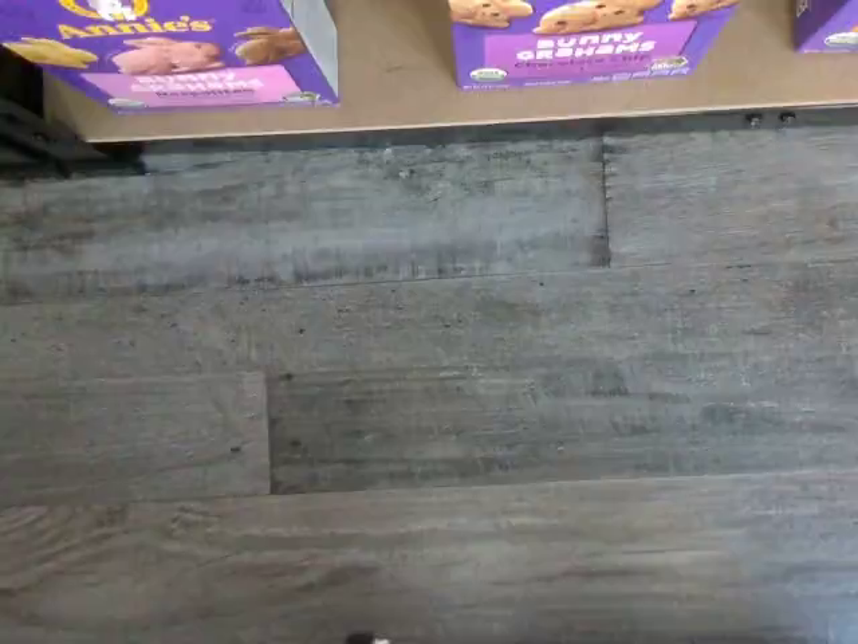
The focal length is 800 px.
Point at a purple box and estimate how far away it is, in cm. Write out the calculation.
Pixel: (136, 54)
Endpoints: (23, 56), (335, 56)
Span in pixels = 335 - 23 = 312 px
Actual span: about 16.1 cm
Depth = focal length * actual span / span in pixels = 800 * 16.1 / 312 = 41.3 cm
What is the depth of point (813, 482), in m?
0.534
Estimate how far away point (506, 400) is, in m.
0.549
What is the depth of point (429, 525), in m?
0.549
